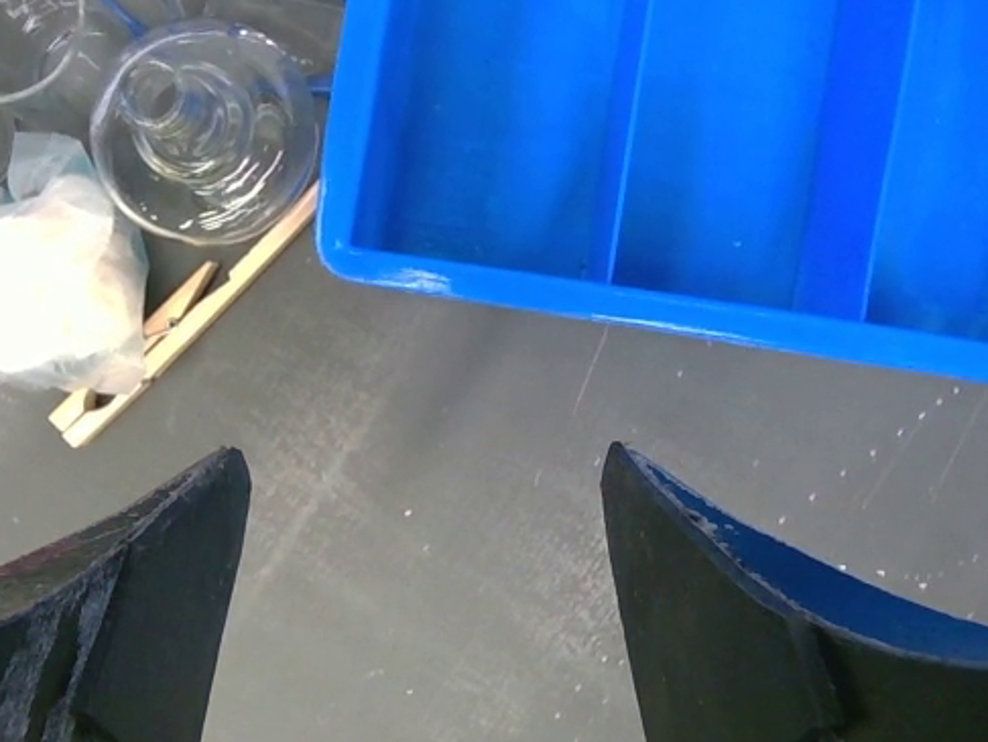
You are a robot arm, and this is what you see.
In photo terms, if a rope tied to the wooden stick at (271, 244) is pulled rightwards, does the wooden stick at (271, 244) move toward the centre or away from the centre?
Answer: Toward the centre
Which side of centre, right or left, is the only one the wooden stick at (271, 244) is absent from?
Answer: Right
